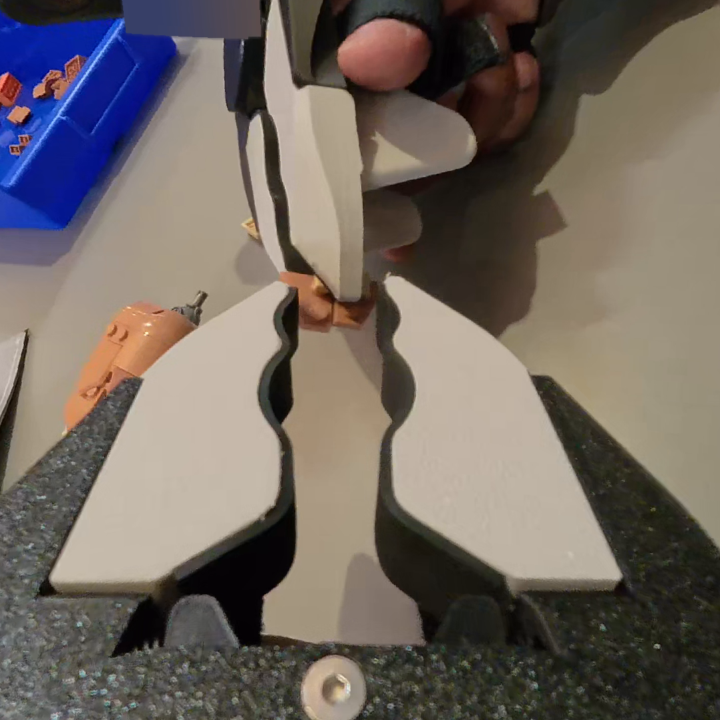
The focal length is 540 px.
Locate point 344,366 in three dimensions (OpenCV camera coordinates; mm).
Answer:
(-7, 2, 222)

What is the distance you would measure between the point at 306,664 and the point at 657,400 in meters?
0.153

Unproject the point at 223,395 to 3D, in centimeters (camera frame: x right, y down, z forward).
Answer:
(-2.3, 0.6, 9.1)

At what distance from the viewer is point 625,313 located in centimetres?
18.5

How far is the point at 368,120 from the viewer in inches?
5.85

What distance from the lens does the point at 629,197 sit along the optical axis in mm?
203

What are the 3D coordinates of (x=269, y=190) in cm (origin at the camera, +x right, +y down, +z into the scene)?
(-2.9, -5.6, 17.0)

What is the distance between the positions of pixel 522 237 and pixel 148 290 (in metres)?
0.202

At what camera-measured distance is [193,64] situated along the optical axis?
398 mm

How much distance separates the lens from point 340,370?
0.728 feet

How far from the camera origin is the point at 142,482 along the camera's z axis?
75mm

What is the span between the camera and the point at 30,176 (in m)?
0.325

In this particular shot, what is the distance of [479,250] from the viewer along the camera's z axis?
0.721ft

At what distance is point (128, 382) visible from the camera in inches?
3.66
